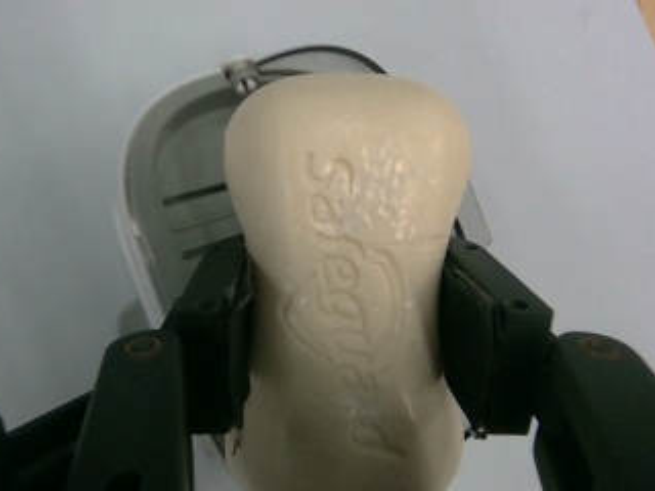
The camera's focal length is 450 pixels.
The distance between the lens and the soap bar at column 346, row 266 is 78 mm.
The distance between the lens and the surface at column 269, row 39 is 178 mm.
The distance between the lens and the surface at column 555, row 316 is 201 mm.
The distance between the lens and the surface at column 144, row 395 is 57 mm.
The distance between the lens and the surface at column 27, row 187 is 153 mm.
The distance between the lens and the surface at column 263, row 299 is 83 mm.
